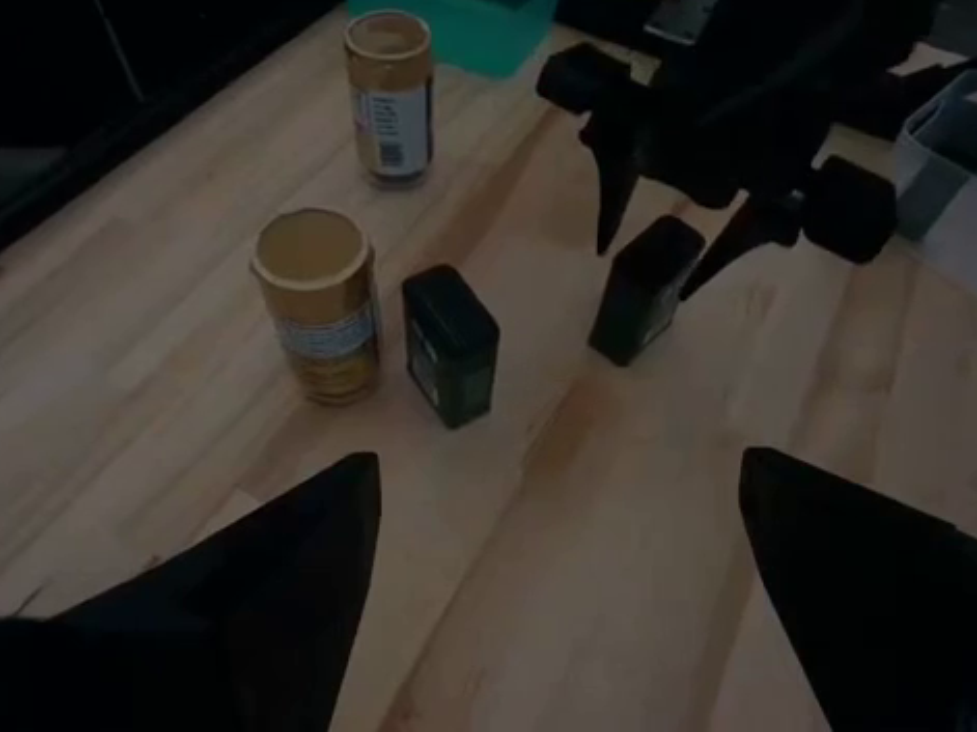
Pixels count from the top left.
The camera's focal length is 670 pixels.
Euclidean distance, fingertips → the tan-lidded jar (metres)? Roughly is fine. Digits only.
0.24

